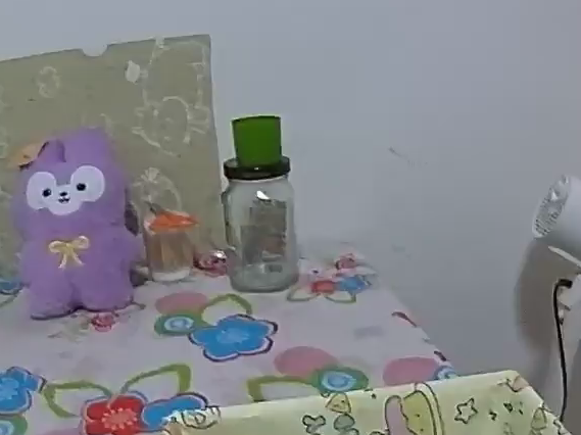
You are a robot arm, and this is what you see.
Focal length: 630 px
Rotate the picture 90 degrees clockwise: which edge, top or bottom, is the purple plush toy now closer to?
top
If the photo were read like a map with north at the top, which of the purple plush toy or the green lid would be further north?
the green lid
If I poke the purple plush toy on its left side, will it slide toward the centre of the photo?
yes
